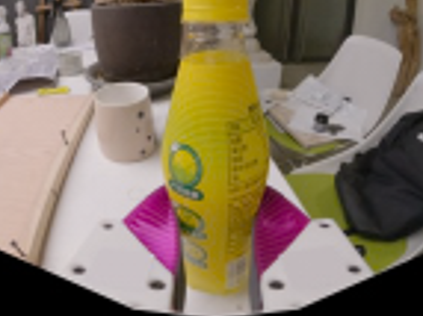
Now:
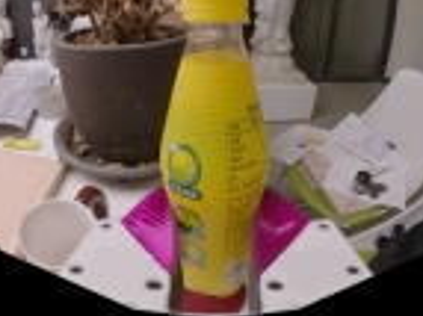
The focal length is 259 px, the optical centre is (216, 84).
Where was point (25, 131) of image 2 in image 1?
[54, 83]
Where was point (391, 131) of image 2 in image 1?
[346, 87]
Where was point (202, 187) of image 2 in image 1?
moved
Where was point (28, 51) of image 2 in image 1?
hidden
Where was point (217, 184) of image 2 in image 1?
moved
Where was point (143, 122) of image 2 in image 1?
[156, 54]
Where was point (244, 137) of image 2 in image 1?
moved
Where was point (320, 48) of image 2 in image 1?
[284, 32]
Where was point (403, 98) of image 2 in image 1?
[353, 59]
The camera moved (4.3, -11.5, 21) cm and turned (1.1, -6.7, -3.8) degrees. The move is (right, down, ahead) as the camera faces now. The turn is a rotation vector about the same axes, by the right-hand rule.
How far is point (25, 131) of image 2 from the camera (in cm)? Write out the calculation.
Match in image 1: (54, 83)
Lens distortion: too large to triangulate
Estimated depth: about 43.6 cm
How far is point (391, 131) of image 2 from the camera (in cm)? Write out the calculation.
Match in image 1: (346, 87)
Lens distortion: too large to triangulate
Estimated depth: about 90.8 cm
